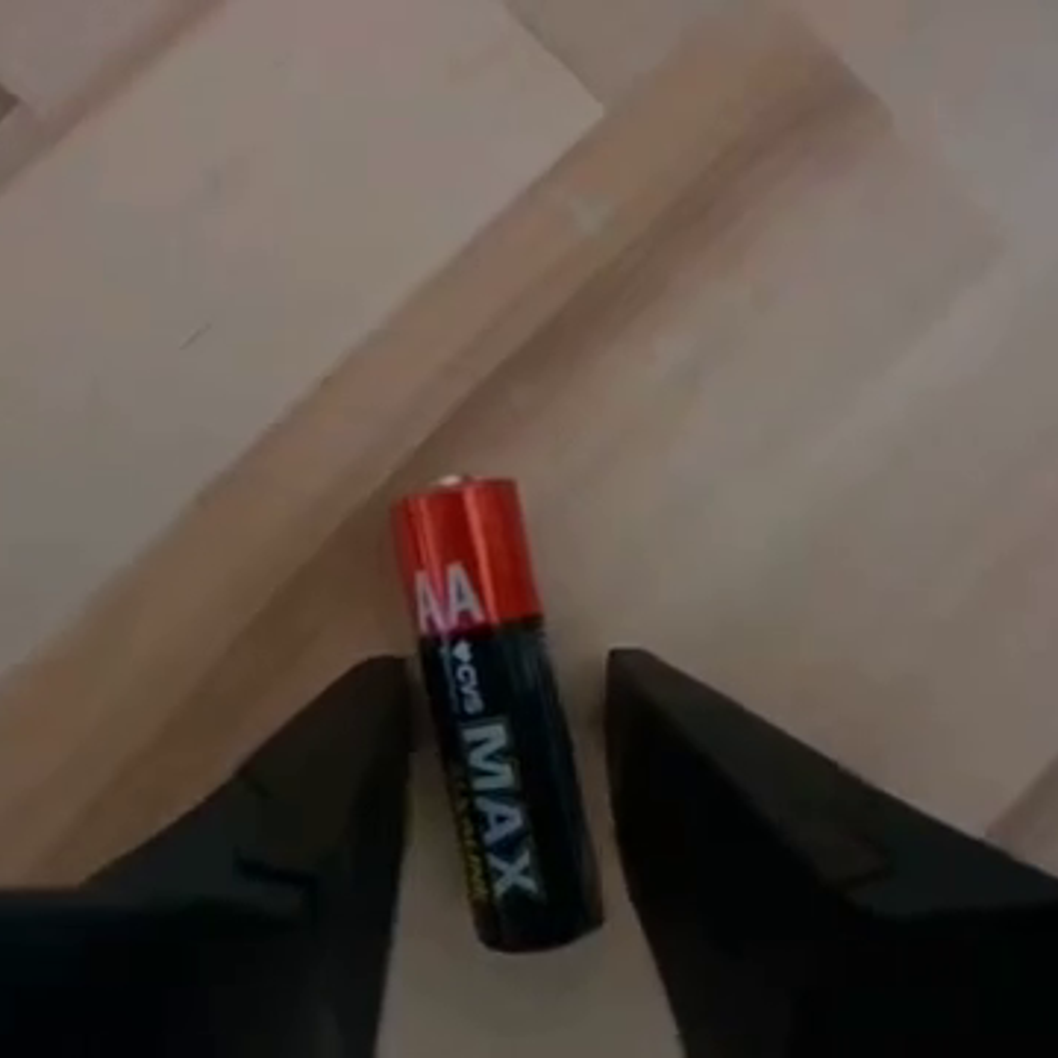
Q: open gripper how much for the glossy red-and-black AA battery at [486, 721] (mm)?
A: 13 millimetres
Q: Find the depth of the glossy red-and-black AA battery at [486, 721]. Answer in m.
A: 0.098 metres
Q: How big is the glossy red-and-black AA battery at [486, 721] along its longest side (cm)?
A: 4.9 centimetres
